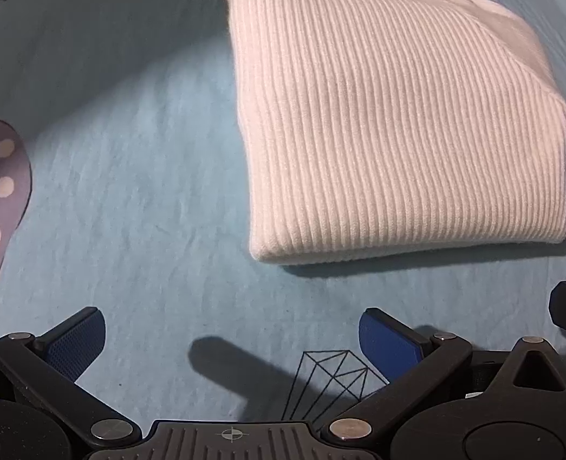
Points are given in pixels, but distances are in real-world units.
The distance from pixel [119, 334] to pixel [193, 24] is 8.4 inches.
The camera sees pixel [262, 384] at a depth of 6.8 inches.
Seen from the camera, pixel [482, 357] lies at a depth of 3.6 inches.
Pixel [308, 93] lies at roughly 7.4 inches from the camera.
